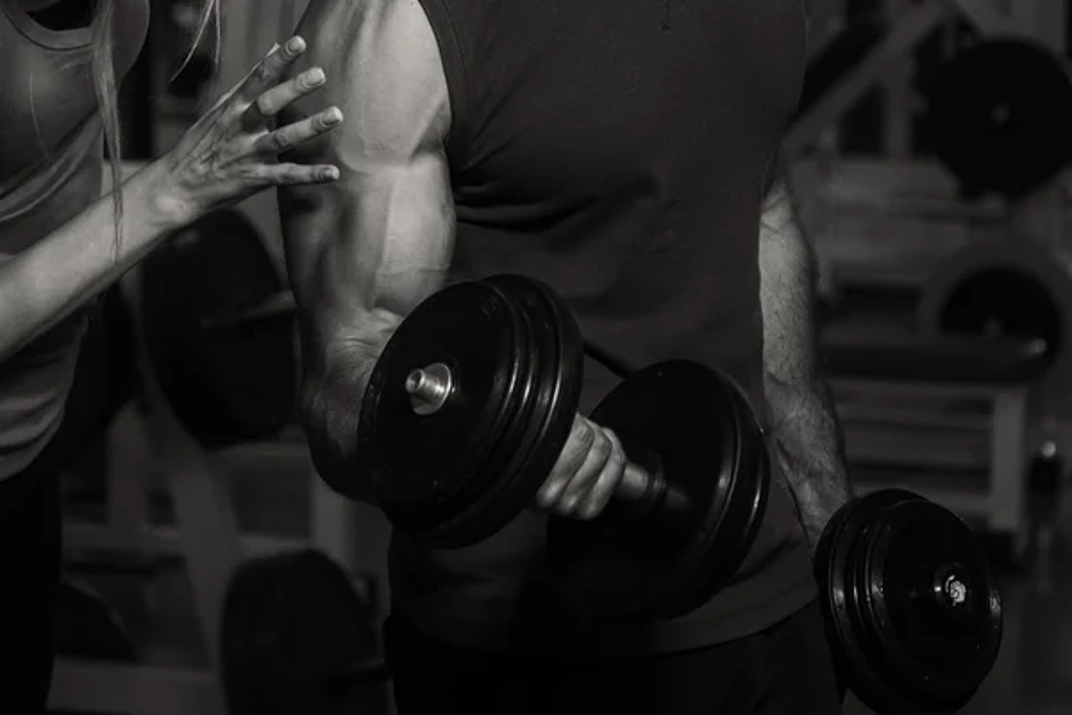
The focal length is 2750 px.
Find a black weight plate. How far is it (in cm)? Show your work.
Position in the image: (535, 413)
Edges: (492, 535), (556, 295)
Size in pixels = √((556 - 492)² + (535 - 295)²) = 248 px
Physical size ≈ 19.5 cm
Depth = focal length × physical size / size in pixels = 2750 × 19.5 / 248 = 216.2 cm
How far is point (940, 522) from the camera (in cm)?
264.5
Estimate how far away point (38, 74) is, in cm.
273.8
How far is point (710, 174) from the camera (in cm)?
256.1
